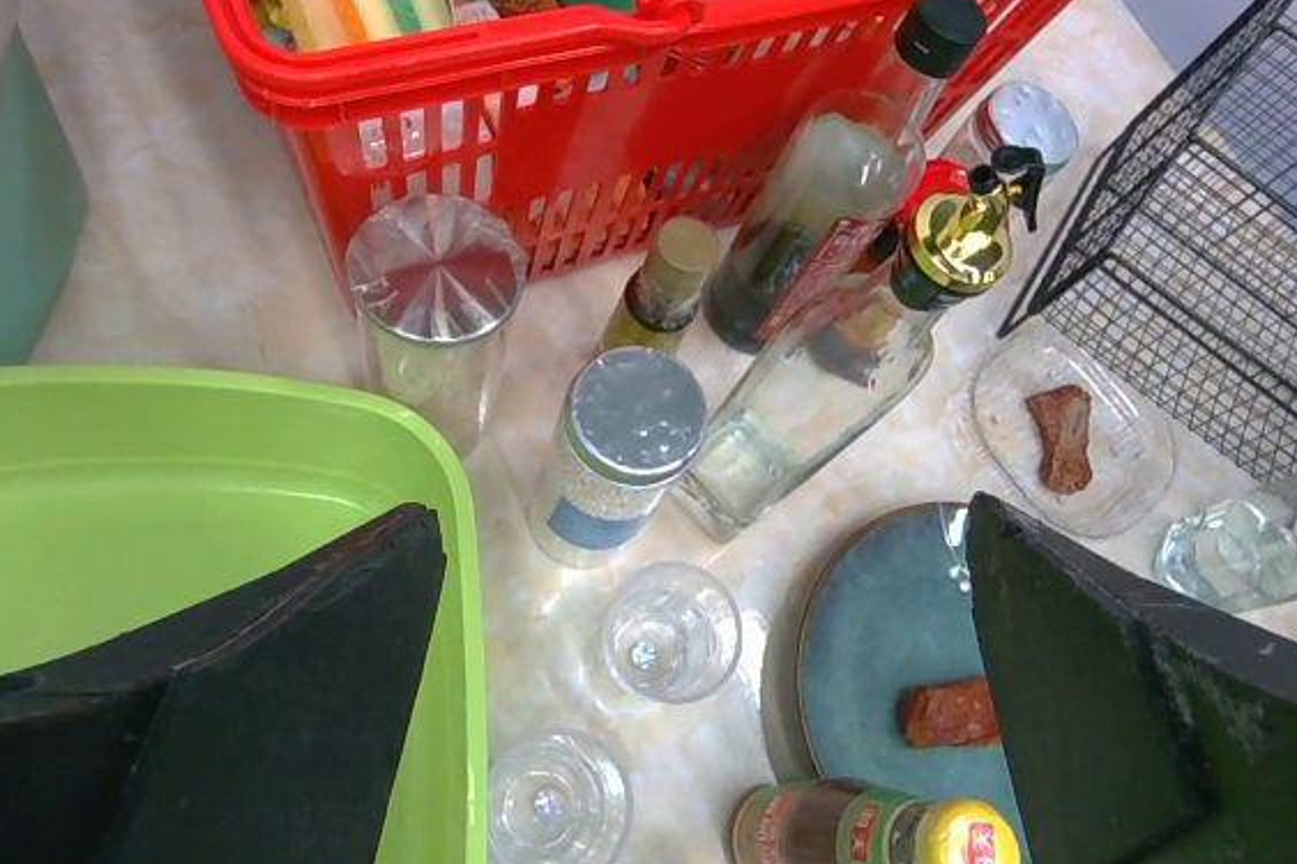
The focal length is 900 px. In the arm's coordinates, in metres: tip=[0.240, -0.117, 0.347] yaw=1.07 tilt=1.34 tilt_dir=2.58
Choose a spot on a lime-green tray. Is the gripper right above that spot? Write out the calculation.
Lime-green tray: at (116, 496)
Spot straight below the gripper: (526, 740)
Offset right in the image: about -0.205 m
Offset up in the image: about 0.101 m
Image right, in the arm's axes = (cos(yaw), sin(yaw)) = (cos(1.07), sin(1.07)) = (0.480, 0.877)
Image up, in the arm's axes = (-sin(yaw), cos(yaw)) = (-0.877, 0.480)
Move = offset right * image right + offset up * image up = -0.205 * (0.480, 0.877) + 0.101 * (-0.877, 0.480) = (-0.187, -0.131) m
Goal = tip + move = (0.240, -0.117) + (-0.187, -0.131) = (0.053, -0.248) m
Length of the move = sqrt((-0.187)^2 + (-0.131)^2) = 0.228 m
Lined up (within 0.02 m)? 0.228 >= 0.02, so no
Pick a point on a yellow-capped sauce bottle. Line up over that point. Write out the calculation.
Yellow-capped sauce bottle: at (848, 849)
Spot straight below the gripper: (526, 740)
Offset right in the image: about 0.111 m
Offset up in the image: about -0.046 m
Image right, in the arm's axes = (cos(yaw), sin(yaw)) = (cos(1.07), sin(1.07)) = (0.480, 0.877)
Image up, in the arm's axes = (-sin(yaw), cos(yaw)) = (-0.877, 0.480)
Move = offset right * image right + offset up * image up = 0.111 * (0.480, 0.877) + (-0.046) * (-0.877, 0.480) = (0.094, 0.075) m
Goal = tip + move = (0.240, -0.117) + (0.094, 0.075) = (0.334, -0.042) m
Length of the move = sqrt(0.094^2 + 0.075^2) = 0.120 m
Already lined up (within 0.02 m)? 0.120 >= 0.02, so no
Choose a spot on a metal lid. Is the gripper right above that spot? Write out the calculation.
Metal lid: at (434, 266)
Spot straight below the gripper: (526, 740)
Offset right in the image: about -0.064 m
Offset up in the image: about 0.158 m
Image right, in the arm's axes = (cos(yaw), sin(yaw)) = (cos(1.07), sin(1.07)) = (0.480, 0.877)
Image up, in the arm's axes = (-sin(yaw), cos(yaw)) = (-0.877, 0.480)
Move = offset right * image right + offset up * image up = -0.064 * (0.480, 0.877) + 0.158 * (-0.877, 0.480) = (-0.169, 0.020) m
Goal = tip + move = (0.240, -0.117) + (-0.169, 0.020) = (0.071, -0.097) m
Length of the move = sqrt((-0.169)^2 + 0.020^2) = 0.170 m
Lined up (within 0.02 m)? 0.170 >= 0.02, so no
